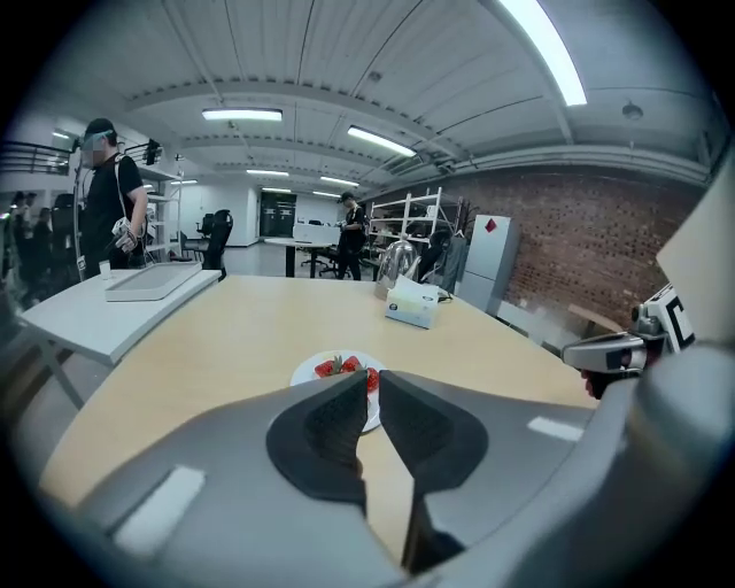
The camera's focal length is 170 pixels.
farther from lens, the plate at (302, 371) or the surface at (387, 206)	The surface at (387, 206)
depth offset the surface at (311, 159) relative to the surface at (388, 142)	1.46 m
Distance (the surface at (311, 159), the plate at (302, 371))	5.15 m
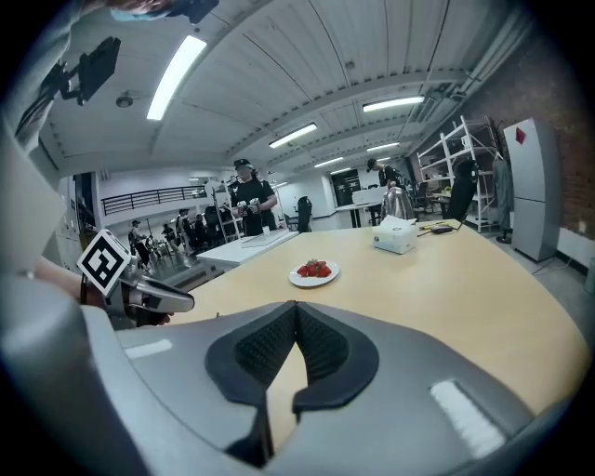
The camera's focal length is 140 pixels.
farther from lens, the surface at (283, 279) or the plate at (314, 283)	The surface at (283, 279)
depth offset the surface at (187, 241) relative to the surface at (259, 138)	1.03 m
Distance (the plate at (314, 283), the surface at (187, 241))	4.89 m
